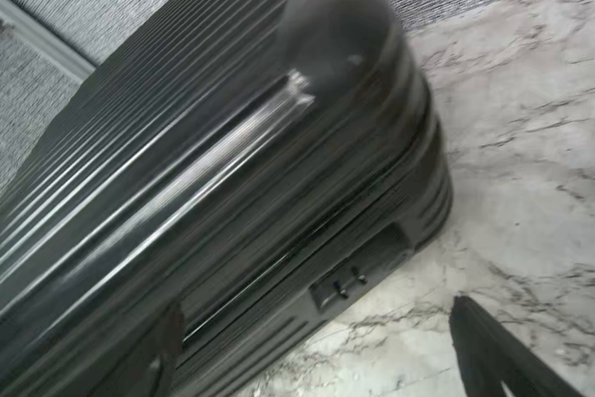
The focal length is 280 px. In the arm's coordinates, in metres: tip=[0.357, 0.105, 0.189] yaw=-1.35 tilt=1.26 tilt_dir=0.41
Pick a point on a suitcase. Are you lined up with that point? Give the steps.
Suitcase: at (232, 182)
Where the gripper would land, going straight down: (436, 380)
Error right in the image ~ -0.033 m
Error up in the image ~ 0.050 m
Image right, in the arm's axes = (cos(yaw), sin(yaw)) = (cos(-1.35), sin(-1.35)) = (0.219, -0.976)
Image up, in the arm's axes = (-sin(yaw), cos(yaw)) = (0.976, 0.219)
Move = error right * image right + error up * image up = -0.033 * (0.219, -0.976) + 0.050 * (0.976, 0.219) = (0.042, 0.043) m
New position = tip + move = (0.357, 0.105) + (0.042, 0.043) = (0.399, 0.148) m
Length of the move = sqrt(0.042**2 + 0.043**2) = 0.060 m
Lined up (within 0.02 m)? 0.060 >= 0.02, so no
